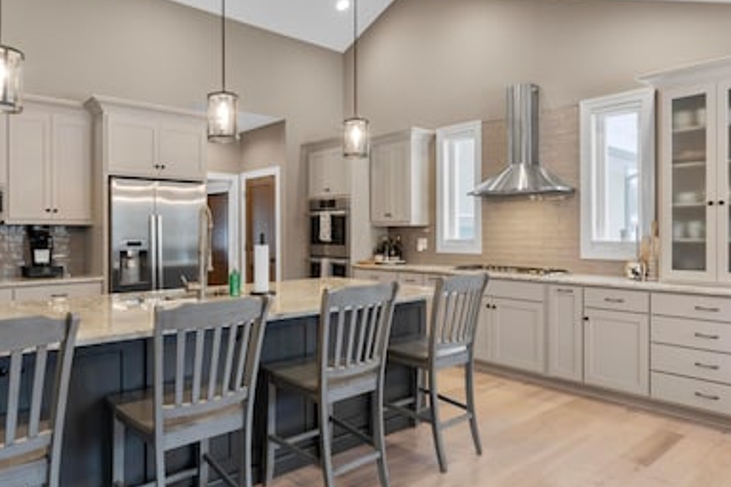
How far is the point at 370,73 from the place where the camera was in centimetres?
677

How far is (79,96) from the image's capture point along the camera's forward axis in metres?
4.74

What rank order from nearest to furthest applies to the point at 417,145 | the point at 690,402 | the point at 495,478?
the point at 495,478, the point at 690,402, the point at 417,145

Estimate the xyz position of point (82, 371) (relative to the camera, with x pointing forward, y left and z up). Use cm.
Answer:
(213, 117, -53)

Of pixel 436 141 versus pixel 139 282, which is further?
pixel 436 141

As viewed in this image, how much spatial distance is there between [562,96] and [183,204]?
3601 mm

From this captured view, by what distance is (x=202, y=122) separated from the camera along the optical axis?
5.12 m

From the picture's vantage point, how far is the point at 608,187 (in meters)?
4.95

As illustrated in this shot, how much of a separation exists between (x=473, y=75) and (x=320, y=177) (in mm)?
2008

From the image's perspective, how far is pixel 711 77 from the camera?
4003 mm

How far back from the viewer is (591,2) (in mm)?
4947

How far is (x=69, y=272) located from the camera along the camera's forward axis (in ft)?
15.1

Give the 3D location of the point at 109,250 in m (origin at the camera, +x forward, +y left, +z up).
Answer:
(4.43, 2.21, -0.05)

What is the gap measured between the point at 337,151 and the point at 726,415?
4.13m

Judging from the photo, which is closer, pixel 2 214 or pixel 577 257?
pixel 2 214

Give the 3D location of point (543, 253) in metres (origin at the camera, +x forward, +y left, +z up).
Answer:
(5.27, -1.59, -0.09)

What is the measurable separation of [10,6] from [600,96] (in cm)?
514

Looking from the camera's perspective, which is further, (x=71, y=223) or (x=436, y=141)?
(x=436, y=141)

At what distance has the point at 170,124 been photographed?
485 centimetres

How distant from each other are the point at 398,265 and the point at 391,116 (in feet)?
6.20

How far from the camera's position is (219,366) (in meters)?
2.45

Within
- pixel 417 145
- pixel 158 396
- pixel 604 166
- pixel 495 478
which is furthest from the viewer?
pixel 417 145

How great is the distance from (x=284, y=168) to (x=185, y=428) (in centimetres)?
478
